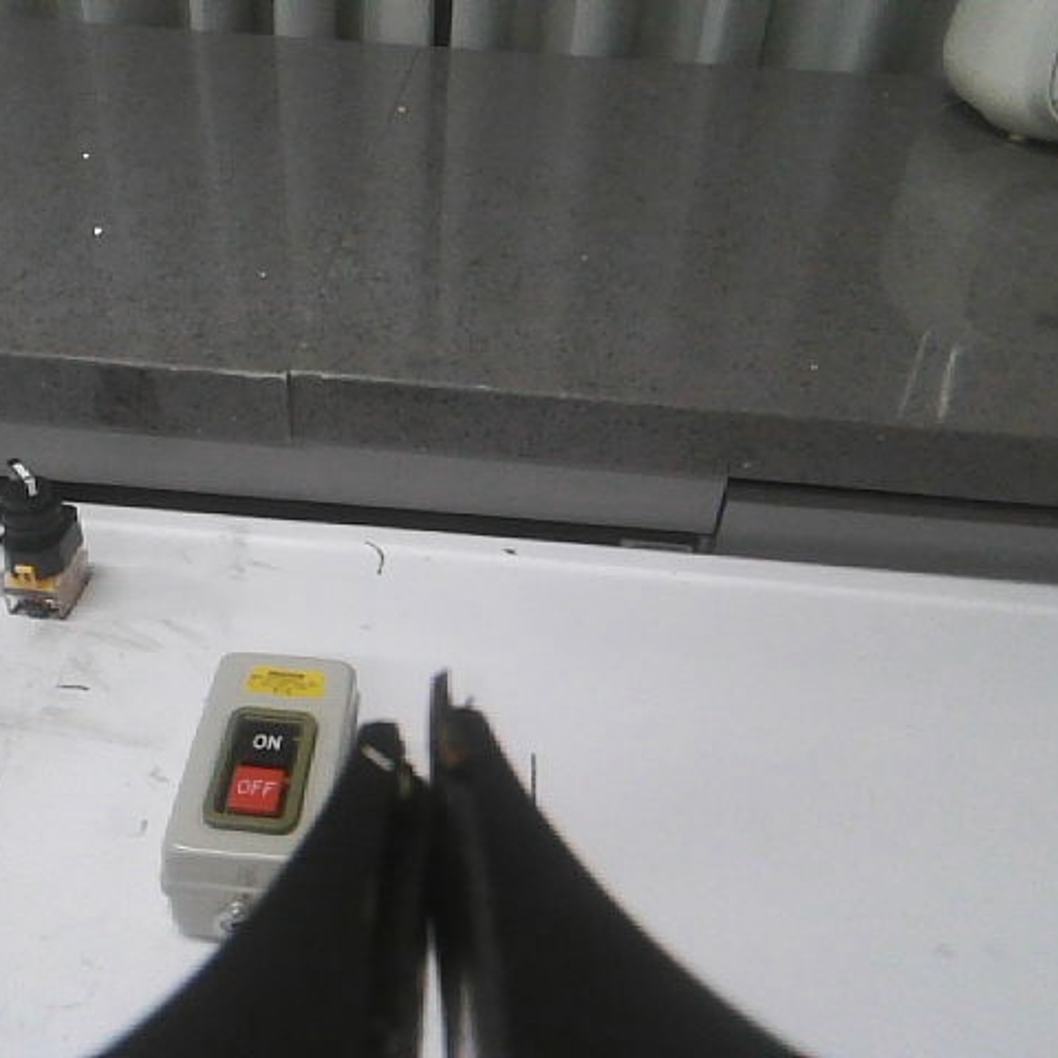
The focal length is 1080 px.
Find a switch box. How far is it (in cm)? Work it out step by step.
Pixel: (276, 726)
Opposite edges: (206, 938), (300, 658)
Size in the image = √((300 - 206)² + (938 - 658)²) = 295 px
Actual size ≈ 10.6 cm
Depth = focal length × actual size / size in the image = 1080 × 10.6 / 295 = 38.8 cm
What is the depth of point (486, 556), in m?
0.57
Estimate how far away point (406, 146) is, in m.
0.80
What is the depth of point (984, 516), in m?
0.55
